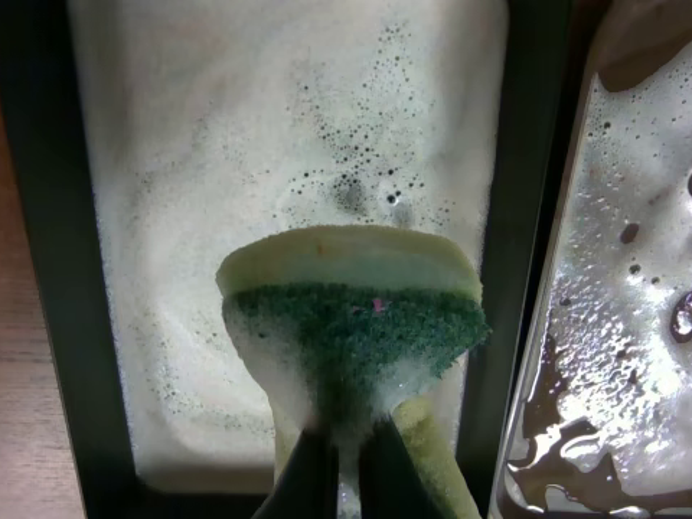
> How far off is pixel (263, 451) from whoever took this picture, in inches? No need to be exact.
10 in
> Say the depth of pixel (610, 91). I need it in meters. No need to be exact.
0.20 m
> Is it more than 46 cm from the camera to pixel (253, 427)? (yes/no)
No
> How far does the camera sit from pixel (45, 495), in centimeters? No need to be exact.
26 cm
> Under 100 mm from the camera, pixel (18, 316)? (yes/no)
No
